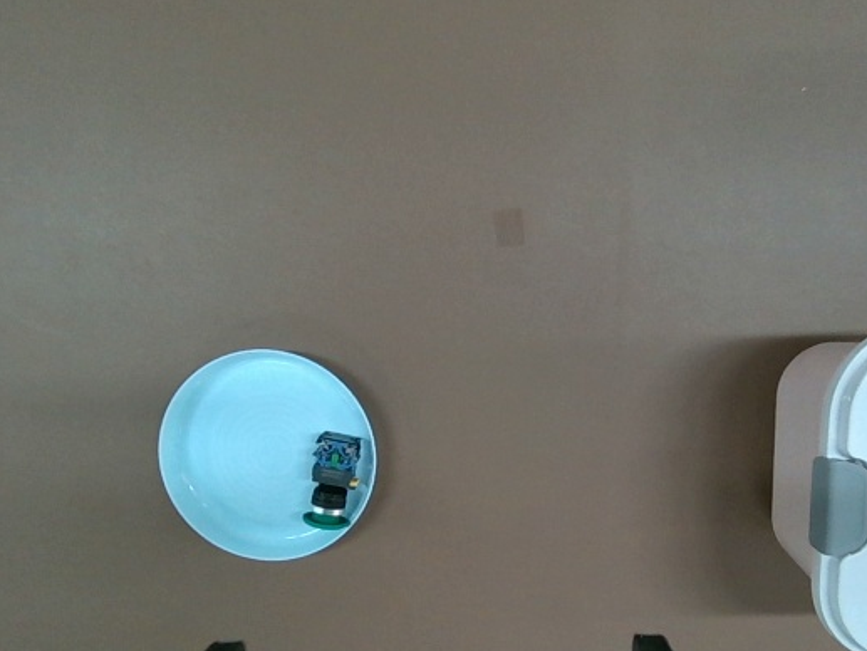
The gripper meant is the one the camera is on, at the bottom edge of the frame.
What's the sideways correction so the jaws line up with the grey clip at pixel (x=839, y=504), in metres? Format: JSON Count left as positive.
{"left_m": -0.240}

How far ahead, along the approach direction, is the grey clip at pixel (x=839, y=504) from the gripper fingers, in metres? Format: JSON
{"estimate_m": 0.255}

